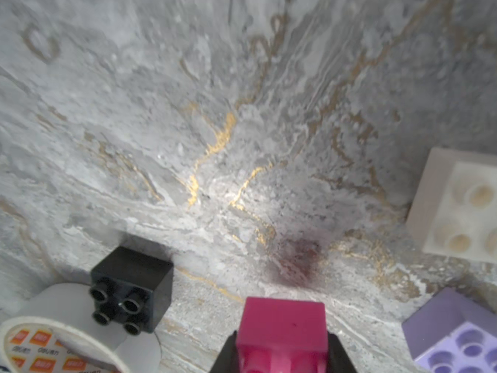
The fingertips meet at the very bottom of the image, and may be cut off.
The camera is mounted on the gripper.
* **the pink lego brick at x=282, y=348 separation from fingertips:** 12 millimeters.
